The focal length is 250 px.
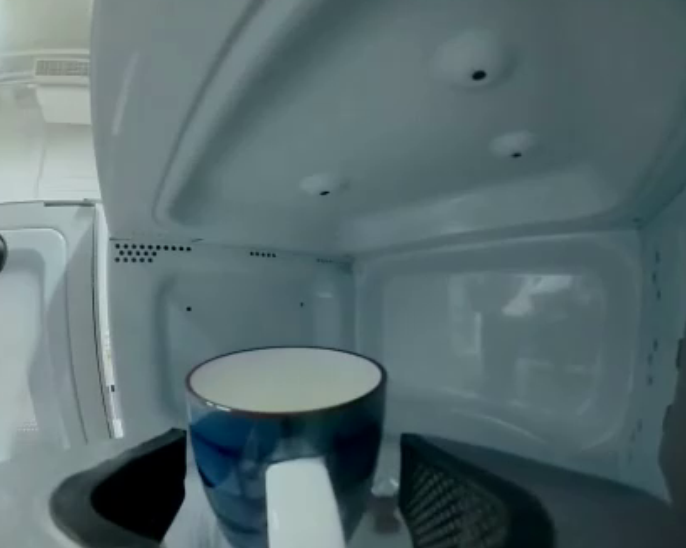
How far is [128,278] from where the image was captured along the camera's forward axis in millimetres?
159

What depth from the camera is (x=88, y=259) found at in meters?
0.135

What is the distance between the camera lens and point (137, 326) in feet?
0.529

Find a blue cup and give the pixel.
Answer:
(286, 451)

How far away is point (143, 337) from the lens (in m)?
0.165

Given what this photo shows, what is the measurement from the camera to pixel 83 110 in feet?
5.039

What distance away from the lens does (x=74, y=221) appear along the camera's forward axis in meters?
0.128

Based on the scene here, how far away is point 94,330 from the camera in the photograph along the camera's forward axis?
0.136 m

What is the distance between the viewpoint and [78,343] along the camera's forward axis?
12.4 centimetres
